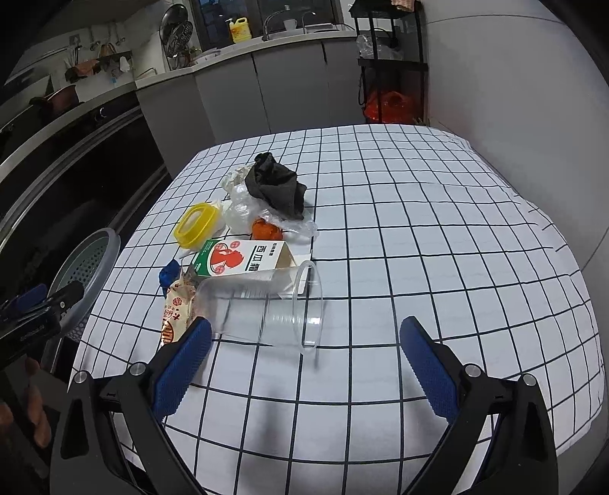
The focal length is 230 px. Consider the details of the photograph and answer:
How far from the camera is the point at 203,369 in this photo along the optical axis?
0.178m

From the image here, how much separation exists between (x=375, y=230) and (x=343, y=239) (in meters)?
0.040

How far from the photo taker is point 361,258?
23.7 cm

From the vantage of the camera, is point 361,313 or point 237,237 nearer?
point 361,313

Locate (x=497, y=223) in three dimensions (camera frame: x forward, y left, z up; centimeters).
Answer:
(23.3, -25.8, 4.9)

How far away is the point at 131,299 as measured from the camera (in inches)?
9.85

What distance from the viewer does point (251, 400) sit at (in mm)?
157

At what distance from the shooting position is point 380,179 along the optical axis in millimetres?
330

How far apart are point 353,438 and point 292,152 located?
47.3 centimetres

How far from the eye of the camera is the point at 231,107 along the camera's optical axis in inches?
41.54

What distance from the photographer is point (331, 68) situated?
34.02 inches

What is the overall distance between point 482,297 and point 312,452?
0.659ft

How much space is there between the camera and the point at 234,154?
50.5 cm

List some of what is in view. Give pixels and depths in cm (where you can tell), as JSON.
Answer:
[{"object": "checked tablecloth", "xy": [418, 213], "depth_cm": 26.8}, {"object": "white wall", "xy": [514, 95]}, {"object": "clear plastic cup", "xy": [262, 308]}, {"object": "dark cloth", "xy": [278, 184], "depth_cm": 27.7}, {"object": "snack wrapper", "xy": [174, 308], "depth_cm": 19.4}]

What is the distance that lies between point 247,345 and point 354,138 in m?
0.464

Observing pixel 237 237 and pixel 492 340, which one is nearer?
pixel 492 340

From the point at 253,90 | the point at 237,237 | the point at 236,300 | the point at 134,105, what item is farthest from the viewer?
the point at 253,90

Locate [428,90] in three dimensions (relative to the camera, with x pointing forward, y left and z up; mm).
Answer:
(619, -461, 637)
